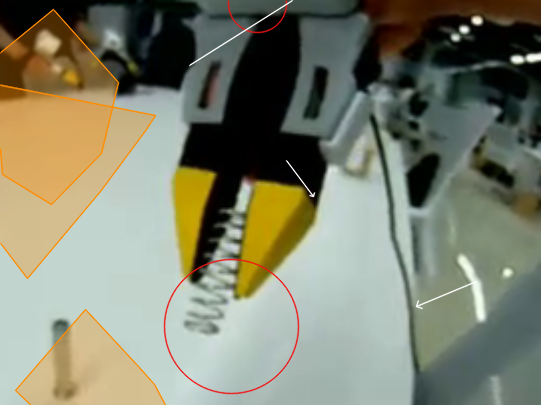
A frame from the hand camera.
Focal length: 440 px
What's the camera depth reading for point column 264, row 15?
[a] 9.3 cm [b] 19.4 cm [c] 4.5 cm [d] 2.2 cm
b
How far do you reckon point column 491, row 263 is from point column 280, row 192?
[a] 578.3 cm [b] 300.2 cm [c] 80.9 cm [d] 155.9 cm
b
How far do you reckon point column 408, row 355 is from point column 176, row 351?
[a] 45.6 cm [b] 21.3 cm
b
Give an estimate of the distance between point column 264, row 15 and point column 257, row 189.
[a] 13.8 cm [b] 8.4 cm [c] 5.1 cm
b
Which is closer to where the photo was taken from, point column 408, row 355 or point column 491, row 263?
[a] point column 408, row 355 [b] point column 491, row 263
a
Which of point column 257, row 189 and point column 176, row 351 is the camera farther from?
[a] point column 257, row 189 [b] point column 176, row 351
b
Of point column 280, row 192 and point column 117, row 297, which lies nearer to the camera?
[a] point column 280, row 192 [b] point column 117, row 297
a
